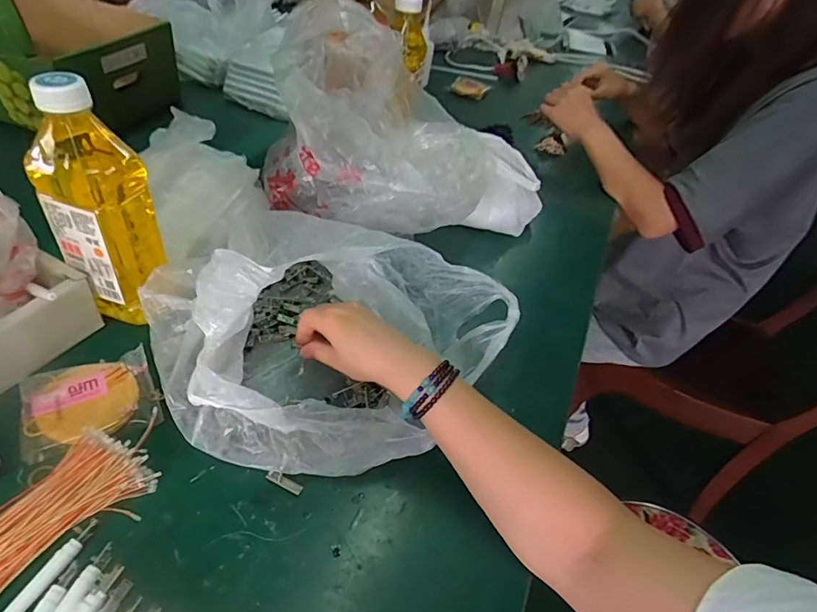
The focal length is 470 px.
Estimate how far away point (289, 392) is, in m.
0.407
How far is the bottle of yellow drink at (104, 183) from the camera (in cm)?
44.0
